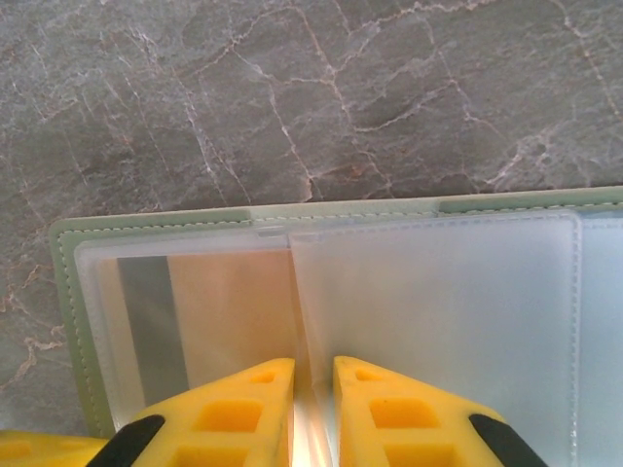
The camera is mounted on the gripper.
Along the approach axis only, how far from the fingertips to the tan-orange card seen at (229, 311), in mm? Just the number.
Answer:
6
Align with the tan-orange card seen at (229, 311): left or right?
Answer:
left
